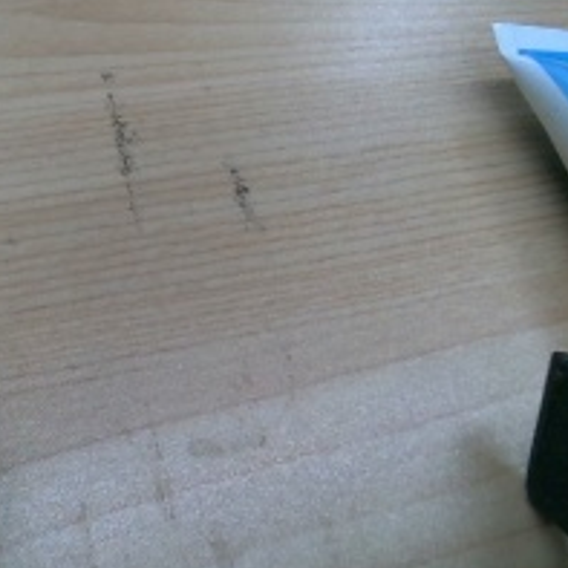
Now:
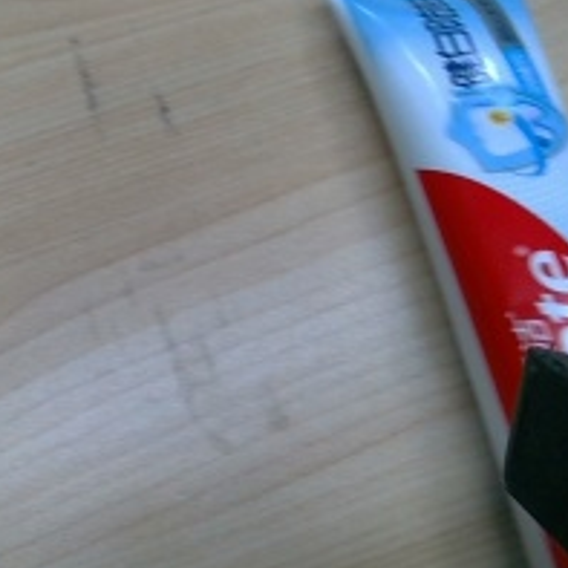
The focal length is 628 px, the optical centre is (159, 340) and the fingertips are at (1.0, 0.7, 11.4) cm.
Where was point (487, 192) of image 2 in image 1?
out of view
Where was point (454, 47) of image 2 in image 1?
out of view
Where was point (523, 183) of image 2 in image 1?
out of view
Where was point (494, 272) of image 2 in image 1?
out of view
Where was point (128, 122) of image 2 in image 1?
[181, 200]
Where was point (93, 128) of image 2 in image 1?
[124, 201]
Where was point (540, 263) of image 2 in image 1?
out of view
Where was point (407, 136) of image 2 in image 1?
out of view
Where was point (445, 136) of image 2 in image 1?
out of view
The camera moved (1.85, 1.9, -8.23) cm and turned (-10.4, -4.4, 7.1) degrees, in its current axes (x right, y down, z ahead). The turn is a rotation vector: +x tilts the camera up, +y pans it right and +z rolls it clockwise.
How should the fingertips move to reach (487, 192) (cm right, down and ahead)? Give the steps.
In image 1: out of view, so can't triangulate
Estimated depth ≈ 14.7 cm
Right of the camera = (x - centre x) · depth / focal length = (487 - 159) · 14.7 / 628 = 7.7 cm
Down from the camera = (y - centre y) · depth / focal length = (192 - 340) · 14.7 / 628 = -3.5 cm
Offset = (right, down, depth) - fingertips = (7.7, -3.5, 14.7) - (1.0, 0.7, 11.4) = (6.7, -4.2, 3.3) cm
Would the fingertips close on that exact spot? no
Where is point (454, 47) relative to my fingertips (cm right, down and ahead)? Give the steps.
In image 1: out of view, so can't triangulate
Estimated depth ≈ 16.6 cm
Right of the camera = (x - centre x) · depth / focal length = (454 - 159) · 16.6 / 628 = 7.8 cm
Down from the camera = (y - centre y) · depth / focal length = (47 - 340) · 16.6 / 628 = -7.7 cm
Offset = (right, down, depth) - fingertips = (7.8, -7.7, 16.6) - (1.0, 0.7, 11.4) = (6.8, -8.4, 5.2) cm
Would the fingertips close on that exact spot? no
